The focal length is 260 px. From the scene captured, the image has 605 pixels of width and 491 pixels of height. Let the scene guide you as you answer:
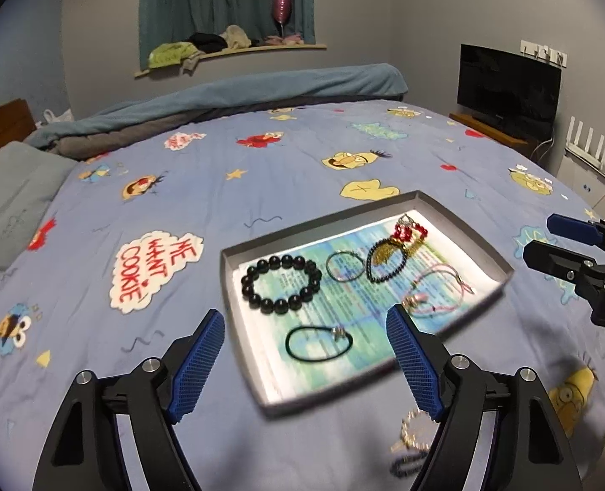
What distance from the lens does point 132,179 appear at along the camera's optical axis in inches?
21.86

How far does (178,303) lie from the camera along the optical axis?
27.4cm

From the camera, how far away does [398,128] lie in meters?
0.699

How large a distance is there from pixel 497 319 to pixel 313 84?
1.093 m

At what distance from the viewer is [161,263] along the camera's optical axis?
32.4cm

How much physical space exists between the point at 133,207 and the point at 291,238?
36.4 centimetres

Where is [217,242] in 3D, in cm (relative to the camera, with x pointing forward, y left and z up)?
(35.3, 12.0, 0.4)

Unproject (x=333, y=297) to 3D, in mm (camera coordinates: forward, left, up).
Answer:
(271, -33, -55)

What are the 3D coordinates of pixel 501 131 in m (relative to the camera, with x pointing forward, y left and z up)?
(1.076, -1.158, 0.670)

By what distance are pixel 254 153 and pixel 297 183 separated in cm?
20.9

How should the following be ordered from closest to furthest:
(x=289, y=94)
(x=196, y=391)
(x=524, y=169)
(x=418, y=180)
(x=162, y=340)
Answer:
(x=196, y=391) → (x=162, y=340) → (x=418, y=180) → (x=524, y=169) → (x=289, y=94)

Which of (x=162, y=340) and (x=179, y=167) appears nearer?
(x=162, y=340)

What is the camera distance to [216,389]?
200 mm

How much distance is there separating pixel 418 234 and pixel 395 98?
104.9cm

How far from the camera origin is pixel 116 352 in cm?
21.8

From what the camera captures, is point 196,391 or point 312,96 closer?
point 196,391

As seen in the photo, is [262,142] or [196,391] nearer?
[196,391]

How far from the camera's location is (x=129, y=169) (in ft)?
1.984

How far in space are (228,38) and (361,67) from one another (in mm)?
1469

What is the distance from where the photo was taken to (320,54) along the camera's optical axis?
182.2 cm

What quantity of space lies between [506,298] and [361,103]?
100.5cm

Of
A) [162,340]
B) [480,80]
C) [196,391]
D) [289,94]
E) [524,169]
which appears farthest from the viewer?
[480,80]

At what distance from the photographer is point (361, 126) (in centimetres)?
71.9
